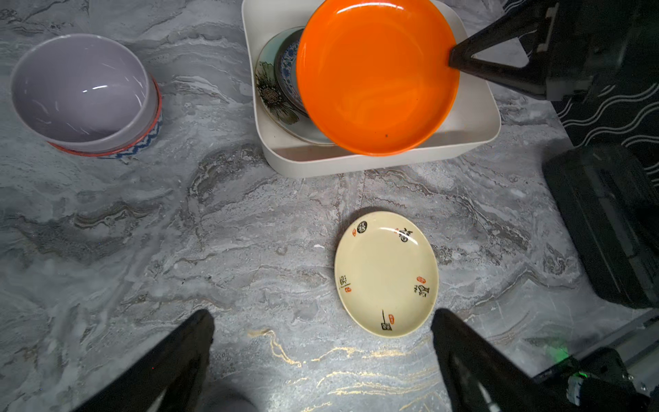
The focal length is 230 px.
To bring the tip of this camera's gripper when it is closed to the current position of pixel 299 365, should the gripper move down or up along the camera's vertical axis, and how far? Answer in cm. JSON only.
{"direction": "down", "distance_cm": 14.0}

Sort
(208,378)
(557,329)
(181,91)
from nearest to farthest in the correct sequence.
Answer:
(208,378) → (181,91) → (557,329)

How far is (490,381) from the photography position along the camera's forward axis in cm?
6.5

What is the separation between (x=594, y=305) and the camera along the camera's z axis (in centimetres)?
38.9

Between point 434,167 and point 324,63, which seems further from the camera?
point 434,167

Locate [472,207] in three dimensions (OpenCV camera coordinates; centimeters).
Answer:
(25.2, 2.2, 39.4)

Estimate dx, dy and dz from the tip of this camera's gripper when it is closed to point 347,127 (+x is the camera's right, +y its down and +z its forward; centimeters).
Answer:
(2.5, -11.5, 14.5)

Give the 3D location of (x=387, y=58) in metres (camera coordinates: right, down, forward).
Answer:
(0.066, -0.134, 0.246)

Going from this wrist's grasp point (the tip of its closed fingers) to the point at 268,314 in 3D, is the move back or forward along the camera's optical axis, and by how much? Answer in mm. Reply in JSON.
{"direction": "forward", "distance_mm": 189}

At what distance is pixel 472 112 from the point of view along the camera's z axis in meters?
0.397

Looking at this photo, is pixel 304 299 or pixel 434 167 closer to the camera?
pixel 304 299

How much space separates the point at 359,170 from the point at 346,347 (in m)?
0.231

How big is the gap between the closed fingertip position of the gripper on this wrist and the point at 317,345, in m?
0.229

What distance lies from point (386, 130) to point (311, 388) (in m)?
0.289

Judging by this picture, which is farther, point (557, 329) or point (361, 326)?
point (557, 329)

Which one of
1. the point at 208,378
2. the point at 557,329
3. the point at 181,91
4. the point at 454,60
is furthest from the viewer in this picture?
the point at 557,329

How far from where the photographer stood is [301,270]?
306 mm

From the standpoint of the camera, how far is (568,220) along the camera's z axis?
416mm

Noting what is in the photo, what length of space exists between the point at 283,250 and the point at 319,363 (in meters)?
0.135

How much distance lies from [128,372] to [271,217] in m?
0.254

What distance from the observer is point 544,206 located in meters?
0.427

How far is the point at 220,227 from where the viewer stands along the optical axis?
29.8cm

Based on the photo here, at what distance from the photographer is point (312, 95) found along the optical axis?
0.762 feet

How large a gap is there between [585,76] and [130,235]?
443 millimetres

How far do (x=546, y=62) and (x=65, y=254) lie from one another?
484 millimetres

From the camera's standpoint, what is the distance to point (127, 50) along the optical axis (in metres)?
0.245

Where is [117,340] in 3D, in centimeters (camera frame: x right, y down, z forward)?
(-22.0, 14.6, 24.6)
